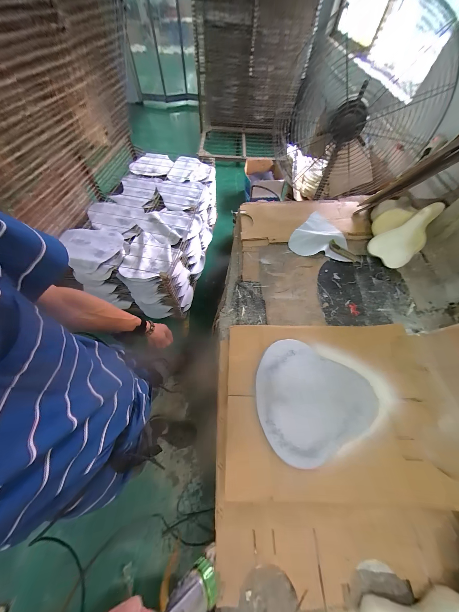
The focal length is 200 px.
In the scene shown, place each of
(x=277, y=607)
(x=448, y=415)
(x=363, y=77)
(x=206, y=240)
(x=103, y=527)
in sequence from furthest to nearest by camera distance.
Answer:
(x=206, y=240) → (x=103, y=527) → (x=363, y=77) → (x=448, y=415) → (x=277, y=607)

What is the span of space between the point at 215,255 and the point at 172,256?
91.7cm

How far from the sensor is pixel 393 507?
1.622 ft

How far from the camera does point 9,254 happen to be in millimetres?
272

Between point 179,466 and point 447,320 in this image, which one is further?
point 179,466

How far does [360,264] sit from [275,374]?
60.7cm

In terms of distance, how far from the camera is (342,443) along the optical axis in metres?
0.542

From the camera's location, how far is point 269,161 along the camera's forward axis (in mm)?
2299

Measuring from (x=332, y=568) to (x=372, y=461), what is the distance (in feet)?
0.820

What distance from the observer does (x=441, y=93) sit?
2.512 ft

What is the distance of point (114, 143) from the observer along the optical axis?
165.4 cm

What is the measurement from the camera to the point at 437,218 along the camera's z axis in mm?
840

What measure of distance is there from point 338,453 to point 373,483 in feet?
0.337

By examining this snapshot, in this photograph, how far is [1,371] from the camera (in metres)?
0.202

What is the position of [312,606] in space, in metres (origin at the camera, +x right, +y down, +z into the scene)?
(0.179, 0.645, 0.427)

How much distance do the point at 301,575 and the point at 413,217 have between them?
1.174m

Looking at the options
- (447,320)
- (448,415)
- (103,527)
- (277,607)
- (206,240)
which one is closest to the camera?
(277,607)

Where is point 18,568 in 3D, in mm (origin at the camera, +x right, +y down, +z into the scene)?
(-897, 1115, 847)

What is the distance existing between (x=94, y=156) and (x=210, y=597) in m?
1.977

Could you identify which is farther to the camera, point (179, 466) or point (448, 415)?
point (179, 466)

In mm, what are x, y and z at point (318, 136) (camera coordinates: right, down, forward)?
(449, -859, 1007)

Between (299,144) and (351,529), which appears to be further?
(299,144)

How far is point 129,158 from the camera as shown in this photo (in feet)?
5.656
